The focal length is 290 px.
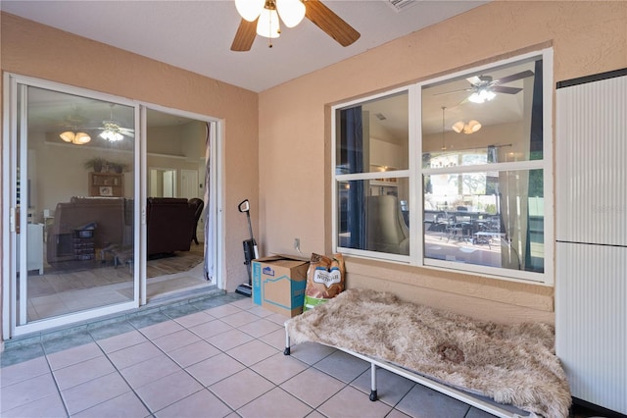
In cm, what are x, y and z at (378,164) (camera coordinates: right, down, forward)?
(70, -48, 316)

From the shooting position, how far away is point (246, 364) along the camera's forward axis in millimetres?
2188

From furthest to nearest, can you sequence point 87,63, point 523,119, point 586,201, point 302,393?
1. point 87,63
2. point 523,119
3. point 302,393
4. point 586,201

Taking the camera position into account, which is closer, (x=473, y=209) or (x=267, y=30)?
(x=267, y=30)

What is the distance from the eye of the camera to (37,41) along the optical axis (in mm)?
2518

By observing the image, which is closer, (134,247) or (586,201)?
(586,201)

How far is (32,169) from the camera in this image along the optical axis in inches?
103

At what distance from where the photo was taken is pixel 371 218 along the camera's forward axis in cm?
329

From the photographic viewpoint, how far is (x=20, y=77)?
248 cm

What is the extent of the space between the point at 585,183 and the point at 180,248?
580 centimetres

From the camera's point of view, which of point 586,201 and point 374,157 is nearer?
point 586,201

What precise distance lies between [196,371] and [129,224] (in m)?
1.87

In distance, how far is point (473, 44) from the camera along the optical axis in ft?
7.78

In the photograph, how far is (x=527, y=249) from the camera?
2.28 m

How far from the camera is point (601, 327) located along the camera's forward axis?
1521mm

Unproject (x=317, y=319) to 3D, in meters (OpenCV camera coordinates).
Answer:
(0.04, 0.88, 2.35)

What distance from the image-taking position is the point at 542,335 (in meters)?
1.93

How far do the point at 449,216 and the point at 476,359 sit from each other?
4.08ft

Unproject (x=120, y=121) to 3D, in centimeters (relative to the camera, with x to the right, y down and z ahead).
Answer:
(-204, -93, 310)

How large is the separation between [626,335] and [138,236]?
3875 mm

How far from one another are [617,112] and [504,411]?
5.27 ft

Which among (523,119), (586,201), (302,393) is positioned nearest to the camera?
(586,201)

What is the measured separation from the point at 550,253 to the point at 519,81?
1.34 meters
